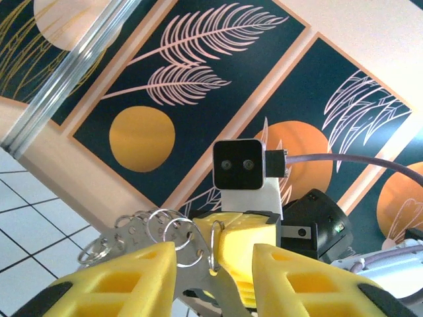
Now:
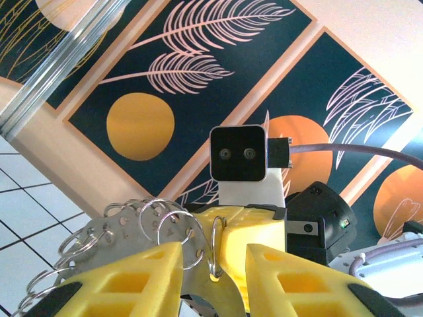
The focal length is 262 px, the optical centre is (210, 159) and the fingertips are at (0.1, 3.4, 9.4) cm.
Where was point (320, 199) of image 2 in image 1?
[316, 205]
